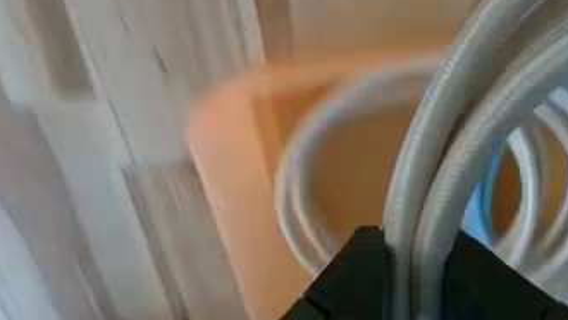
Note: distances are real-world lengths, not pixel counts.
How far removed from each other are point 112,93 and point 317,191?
113 mm

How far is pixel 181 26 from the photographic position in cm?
27.2

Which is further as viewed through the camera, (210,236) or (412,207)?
(210,236)

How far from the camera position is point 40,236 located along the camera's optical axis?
325 millimetres

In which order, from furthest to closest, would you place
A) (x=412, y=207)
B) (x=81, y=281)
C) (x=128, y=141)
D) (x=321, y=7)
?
(x=81, y=281), (x=128, y=141), (x=321, y=7), (x=412, y=207)

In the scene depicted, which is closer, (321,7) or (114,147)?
(321,7)

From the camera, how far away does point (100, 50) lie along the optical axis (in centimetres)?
28.0

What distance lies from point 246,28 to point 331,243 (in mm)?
117

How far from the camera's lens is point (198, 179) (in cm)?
30.4

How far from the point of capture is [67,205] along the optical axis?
31.6cm

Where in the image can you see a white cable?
(527, 57)

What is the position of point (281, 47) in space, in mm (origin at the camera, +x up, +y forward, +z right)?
(54, 273, 0)

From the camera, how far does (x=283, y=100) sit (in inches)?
11.06

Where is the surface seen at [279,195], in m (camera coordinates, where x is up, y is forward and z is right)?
(-0.018, 0.285, -0.001)

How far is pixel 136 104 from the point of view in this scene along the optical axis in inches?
11.41

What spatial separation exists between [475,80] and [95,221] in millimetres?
270

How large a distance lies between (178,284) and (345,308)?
27.5cm

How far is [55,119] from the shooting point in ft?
0.973
